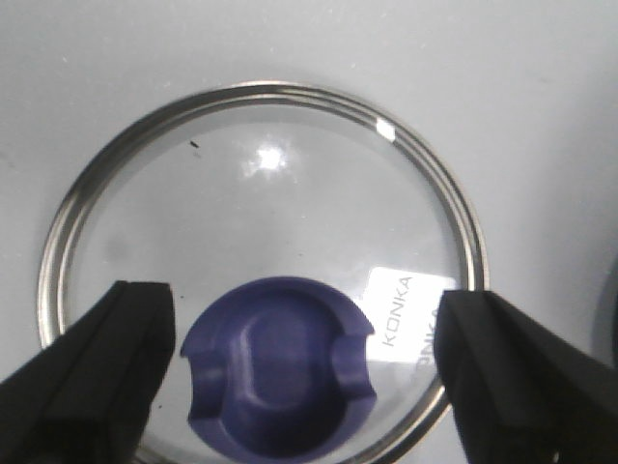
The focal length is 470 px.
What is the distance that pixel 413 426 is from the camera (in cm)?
20.8

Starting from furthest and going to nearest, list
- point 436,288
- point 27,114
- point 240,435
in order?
point 436,288
point 27,114
point 240,435

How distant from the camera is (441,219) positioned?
0.197 meters

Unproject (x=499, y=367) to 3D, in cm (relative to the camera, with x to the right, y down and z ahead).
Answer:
(3.3, 2.7, 8.2)

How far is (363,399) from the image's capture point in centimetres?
14.4

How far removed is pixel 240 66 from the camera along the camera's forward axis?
6.83 inches

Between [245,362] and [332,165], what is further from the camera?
[332,165]

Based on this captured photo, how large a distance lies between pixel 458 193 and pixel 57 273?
15.8cm

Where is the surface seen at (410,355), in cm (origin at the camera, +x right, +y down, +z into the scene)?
(4.4, 6.3, 20.6)

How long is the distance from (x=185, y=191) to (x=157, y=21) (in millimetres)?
60

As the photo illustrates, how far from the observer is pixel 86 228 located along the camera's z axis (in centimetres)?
17.7

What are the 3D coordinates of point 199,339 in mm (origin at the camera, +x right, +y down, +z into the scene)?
(-31, 36, 134)

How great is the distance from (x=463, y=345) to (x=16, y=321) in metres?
0.167

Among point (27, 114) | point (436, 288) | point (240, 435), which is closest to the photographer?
point (240, 435)

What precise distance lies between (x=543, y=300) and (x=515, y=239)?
0.032 metres

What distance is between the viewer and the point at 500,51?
0.186 m

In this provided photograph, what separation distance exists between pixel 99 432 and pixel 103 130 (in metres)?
0.128

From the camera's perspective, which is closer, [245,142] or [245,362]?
[245,362]

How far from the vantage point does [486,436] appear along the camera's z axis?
76mm

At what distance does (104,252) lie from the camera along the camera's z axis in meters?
0.180

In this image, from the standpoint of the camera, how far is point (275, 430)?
14.7 cm

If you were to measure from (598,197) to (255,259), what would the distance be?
5.84 inches
